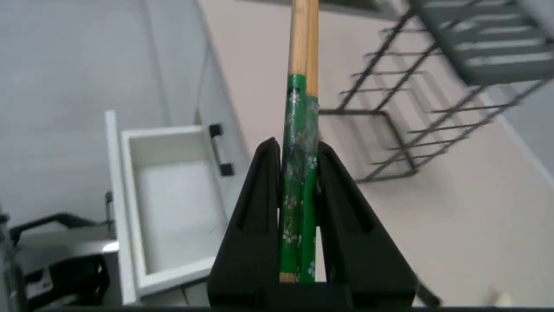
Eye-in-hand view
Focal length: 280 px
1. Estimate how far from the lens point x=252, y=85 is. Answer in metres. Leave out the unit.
0.355
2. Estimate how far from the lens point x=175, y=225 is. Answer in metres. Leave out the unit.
0.630
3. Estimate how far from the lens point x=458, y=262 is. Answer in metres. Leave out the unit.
0.325
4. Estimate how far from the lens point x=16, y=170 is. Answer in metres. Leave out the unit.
1.020
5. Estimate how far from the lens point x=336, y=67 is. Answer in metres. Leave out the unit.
0.418
